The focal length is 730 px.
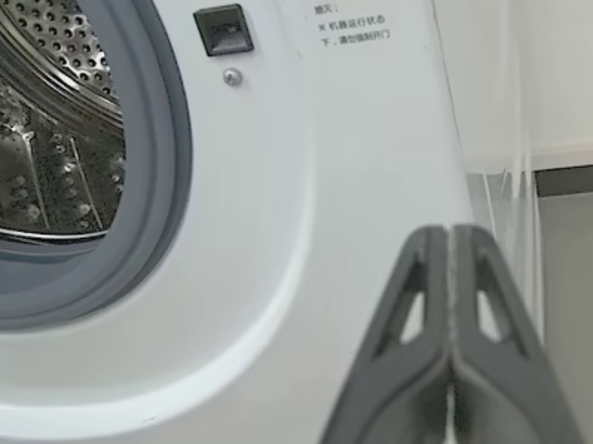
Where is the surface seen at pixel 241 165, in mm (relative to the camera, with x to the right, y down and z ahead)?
(-27, -30, 390)

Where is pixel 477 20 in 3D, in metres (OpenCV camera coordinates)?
(0.109, -0.124, 0.435)

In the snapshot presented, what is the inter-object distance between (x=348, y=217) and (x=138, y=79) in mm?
121

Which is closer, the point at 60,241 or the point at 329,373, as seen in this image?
the point at 329,373

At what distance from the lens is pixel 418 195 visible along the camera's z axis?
0.346m

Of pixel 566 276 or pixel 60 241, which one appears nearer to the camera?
pixel 60 241

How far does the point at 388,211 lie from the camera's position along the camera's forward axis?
1.169ft

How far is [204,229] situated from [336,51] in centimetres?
14.9

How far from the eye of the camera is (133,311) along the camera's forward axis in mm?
478

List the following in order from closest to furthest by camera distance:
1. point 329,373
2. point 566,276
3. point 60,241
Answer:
1. point 329,373
2. point 60,241
3. point 566,276

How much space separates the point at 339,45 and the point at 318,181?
7.1 cm

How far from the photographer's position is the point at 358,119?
0.332 m

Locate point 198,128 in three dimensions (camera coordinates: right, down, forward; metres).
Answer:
(-0.048, -0.048, 0.385)

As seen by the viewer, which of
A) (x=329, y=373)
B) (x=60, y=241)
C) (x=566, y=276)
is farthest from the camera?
(x=566, y=276)

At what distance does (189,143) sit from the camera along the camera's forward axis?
1.288ft

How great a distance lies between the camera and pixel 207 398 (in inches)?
18.60

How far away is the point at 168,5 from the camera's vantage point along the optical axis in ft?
1.149

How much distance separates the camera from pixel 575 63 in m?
0.889

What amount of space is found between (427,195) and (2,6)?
65.0 centimetres

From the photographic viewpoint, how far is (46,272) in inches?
20.48

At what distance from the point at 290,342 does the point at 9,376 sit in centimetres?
22.6

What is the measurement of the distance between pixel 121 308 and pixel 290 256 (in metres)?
0.134
